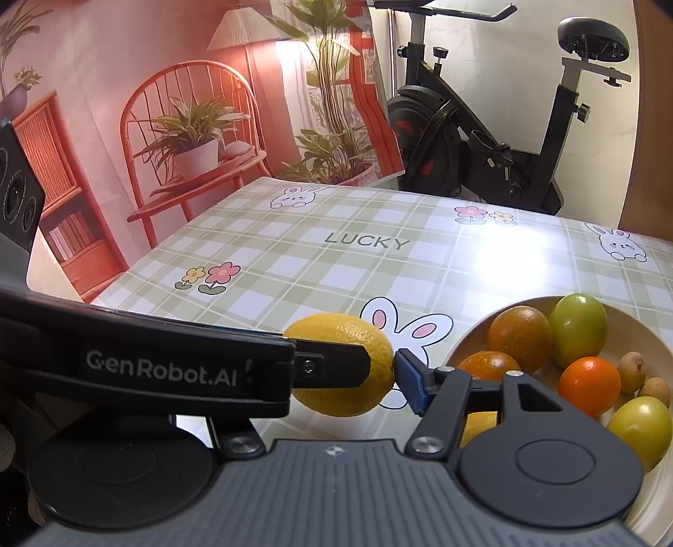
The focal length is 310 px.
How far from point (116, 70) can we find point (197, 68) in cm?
22.3

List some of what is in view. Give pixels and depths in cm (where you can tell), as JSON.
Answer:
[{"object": "red chair", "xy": [189, 139], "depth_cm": 71.6}, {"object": "cream bowl", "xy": [648, 335]}]

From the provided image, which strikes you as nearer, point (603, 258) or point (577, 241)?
point (603, 258)

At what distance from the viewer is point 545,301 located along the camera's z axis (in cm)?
18.3

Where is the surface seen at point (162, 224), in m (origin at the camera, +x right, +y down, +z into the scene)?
(-0.475, -0.148, 0.771)

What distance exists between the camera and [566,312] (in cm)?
15.4

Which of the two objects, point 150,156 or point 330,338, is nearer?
point 330,338

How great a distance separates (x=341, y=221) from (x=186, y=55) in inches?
26.61

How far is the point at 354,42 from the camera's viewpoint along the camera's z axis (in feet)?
2.791

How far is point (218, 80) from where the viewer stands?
2.238ft

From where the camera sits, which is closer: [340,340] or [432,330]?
[340,340]

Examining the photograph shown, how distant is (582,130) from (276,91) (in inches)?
40.23

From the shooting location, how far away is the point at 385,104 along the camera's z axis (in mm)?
1039

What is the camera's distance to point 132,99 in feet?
1.869

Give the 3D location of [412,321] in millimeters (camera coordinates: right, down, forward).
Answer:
(58, 32, 232)

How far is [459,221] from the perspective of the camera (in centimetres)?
33.3

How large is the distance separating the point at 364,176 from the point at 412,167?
22.0 centimetres

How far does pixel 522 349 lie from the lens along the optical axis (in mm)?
150
